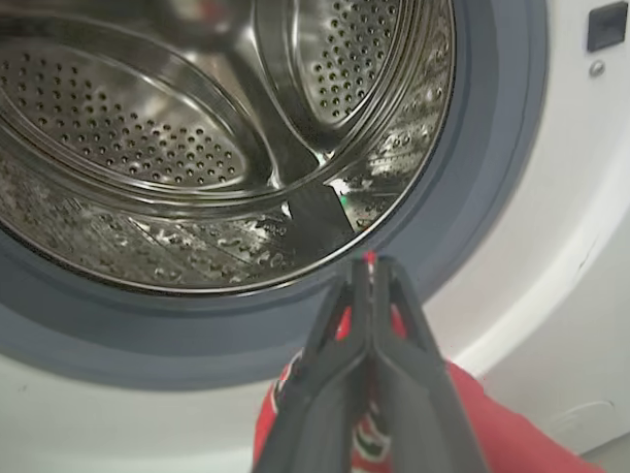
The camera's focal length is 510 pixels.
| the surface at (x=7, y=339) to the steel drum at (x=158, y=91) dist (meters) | 0.401 |
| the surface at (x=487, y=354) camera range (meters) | 0.378 |
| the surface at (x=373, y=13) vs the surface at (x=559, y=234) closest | surface at (x=559, y=234) |
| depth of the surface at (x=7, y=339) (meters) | 0.292 |
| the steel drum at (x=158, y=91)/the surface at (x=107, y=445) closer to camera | surface at (x=107, y=445) |
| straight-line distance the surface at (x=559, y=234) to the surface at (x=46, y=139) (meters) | 0.572 |
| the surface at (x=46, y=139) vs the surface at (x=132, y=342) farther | surface at (x=46, y=139) |
